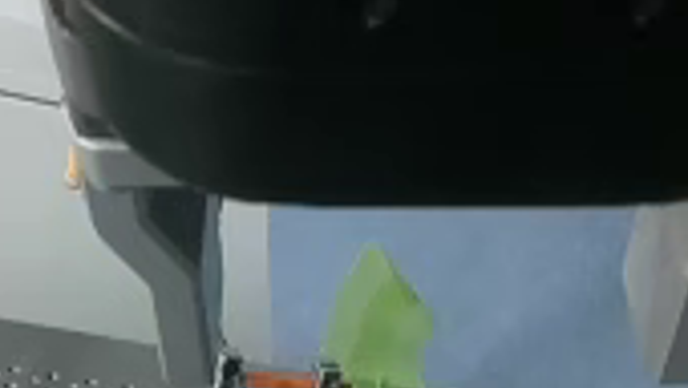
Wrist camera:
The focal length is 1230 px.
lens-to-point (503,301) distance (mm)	982
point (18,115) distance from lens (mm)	1094
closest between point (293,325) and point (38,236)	point (293,325)
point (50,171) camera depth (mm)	1105
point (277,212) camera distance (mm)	1050
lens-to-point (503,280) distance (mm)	1001
